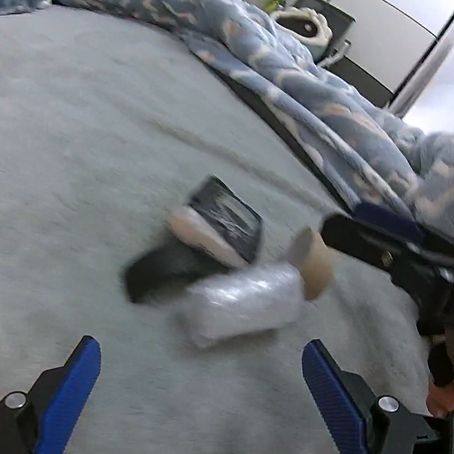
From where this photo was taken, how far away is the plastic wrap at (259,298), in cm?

14.8 centimeters.

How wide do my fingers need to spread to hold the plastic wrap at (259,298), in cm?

3.3 centimeters.

